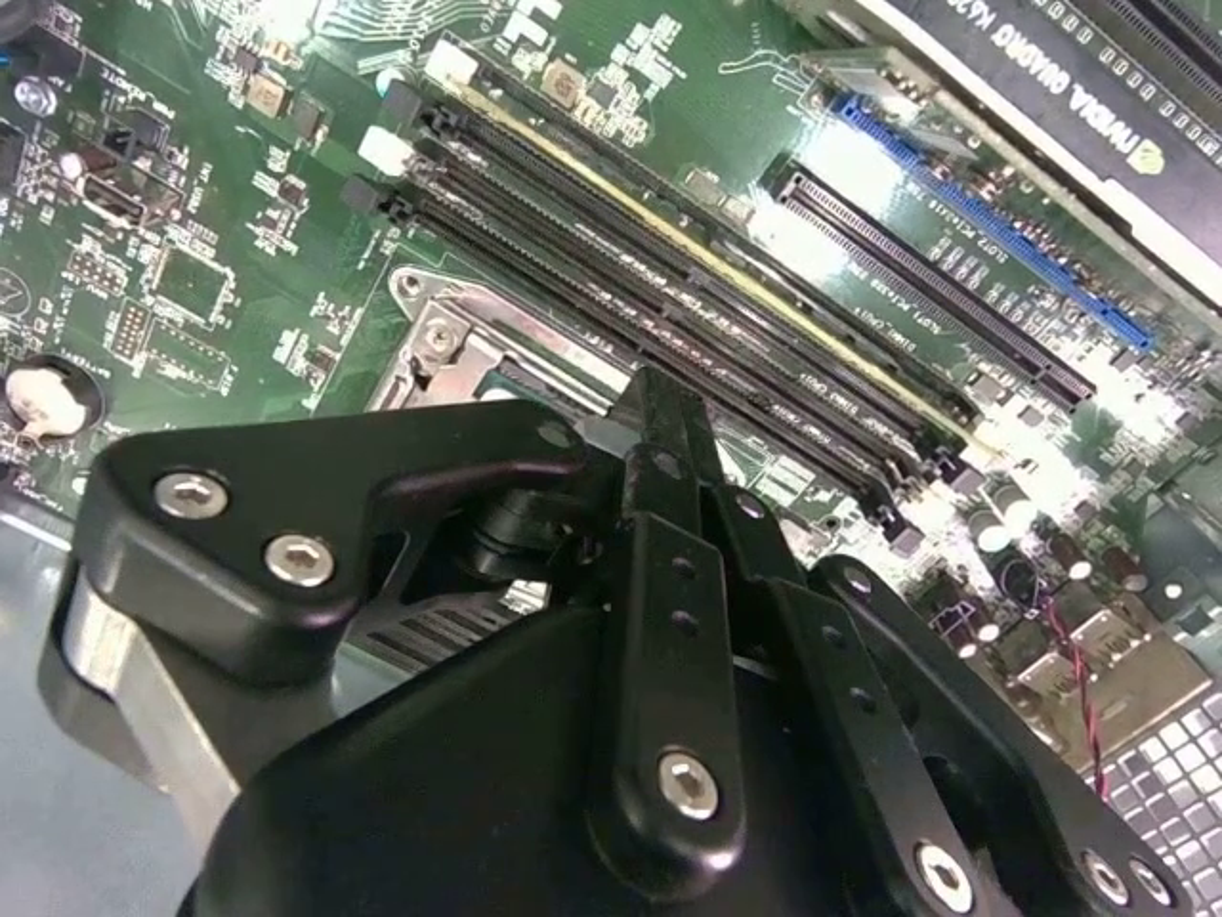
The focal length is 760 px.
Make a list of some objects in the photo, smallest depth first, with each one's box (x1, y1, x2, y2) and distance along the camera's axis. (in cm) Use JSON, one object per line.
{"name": "green motherboard", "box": [0, 0, 1222, 621], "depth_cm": 17.9}
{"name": "red and black wire", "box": [1041, 596, 1109, 800], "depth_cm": 18.8}

